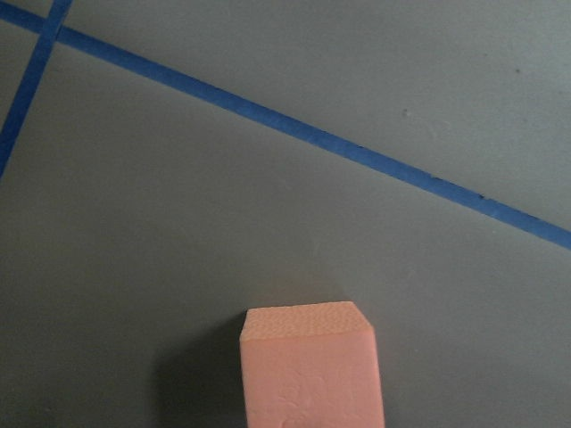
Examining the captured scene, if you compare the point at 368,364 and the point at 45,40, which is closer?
the point at 368,364

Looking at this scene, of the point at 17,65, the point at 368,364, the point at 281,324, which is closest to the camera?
the point at 368,364

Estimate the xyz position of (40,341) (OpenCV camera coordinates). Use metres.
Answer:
(-0.140, 0.072, 0.235)

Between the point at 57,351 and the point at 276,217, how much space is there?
0.480 ft

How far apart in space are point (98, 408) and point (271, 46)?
0.230m

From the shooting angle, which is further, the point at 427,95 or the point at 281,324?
the point at 427,95

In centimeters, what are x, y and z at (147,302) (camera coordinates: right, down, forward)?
(-7.9, 4.9, 23.7)

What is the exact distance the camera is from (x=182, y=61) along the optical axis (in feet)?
0.779

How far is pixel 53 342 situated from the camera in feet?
0.773

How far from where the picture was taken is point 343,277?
0.790 feet

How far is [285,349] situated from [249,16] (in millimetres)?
184

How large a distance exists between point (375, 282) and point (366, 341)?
2.50 inches

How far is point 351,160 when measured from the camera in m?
0.241

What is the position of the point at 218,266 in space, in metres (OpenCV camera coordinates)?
(-0.039, 0.029, 0.238)

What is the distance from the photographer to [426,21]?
0.242 m

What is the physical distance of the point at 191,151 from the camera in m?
0.238

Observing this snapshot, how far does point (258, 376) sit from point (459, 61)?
0.675ft

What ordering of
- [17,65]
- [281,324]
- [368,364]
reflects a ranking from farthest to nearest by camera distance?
[17,65] → [281,324] → [368,364]

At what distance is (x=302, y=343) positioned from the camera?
0.182 metres

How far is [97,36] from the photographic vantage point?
9.28 inches

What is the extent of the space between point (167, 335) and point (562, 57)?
0.929ft

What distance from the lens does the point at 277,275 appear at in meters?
0.240

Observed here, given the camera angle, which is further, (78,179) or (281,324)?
(78,179)
